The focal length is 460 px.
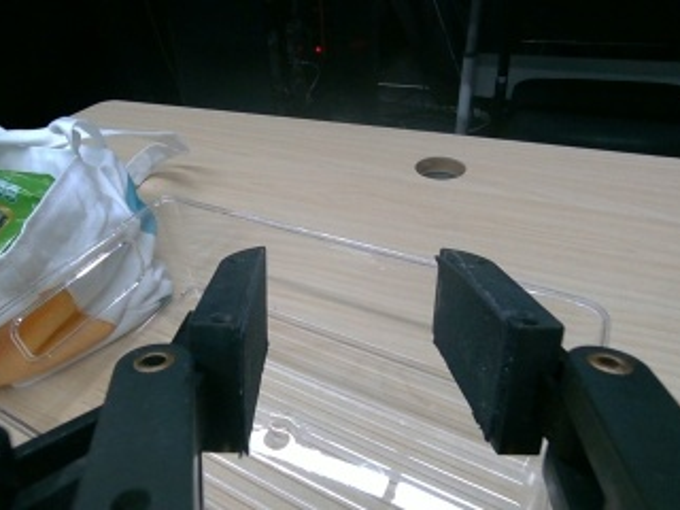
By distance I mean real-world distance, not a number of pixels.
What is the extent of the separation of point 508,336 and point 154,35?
180.6 centimetres

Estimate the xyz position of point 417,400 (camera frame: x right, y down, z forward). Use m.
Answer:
(0.042, 0.080, 0.258)

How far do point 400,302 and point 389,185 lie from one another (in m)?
0.161

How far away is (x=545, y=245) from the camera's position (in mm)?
363

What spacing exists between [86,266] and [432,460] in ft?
0.714

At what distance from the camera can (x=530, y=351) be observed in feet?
0.238

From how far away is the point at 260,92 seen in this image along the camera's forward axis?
63.64 inches

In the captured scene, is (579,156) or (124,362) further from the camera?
(579,156)

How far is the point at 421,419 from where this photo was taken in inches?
9.80

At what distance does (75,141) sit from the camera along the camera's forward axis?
0.295 meters

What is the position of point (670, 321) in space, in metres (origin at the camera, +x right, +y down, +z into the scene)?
(0.204, 0.042, 0.298)

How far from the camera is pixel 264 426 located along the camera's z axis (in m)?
0.248

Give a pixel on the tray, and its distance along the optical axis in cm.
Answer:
[341,423], 24.9 cm

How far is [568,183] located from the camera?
0.432 meters

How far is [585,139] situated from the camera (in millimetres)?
958

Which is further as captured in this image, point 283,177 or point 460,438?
point 283,177

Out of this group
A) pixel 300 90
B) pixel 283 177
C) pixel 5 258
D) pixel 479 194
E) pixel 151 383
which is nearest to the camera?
pixel 151 383

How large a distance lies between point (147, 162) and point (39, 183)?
166 millimetres
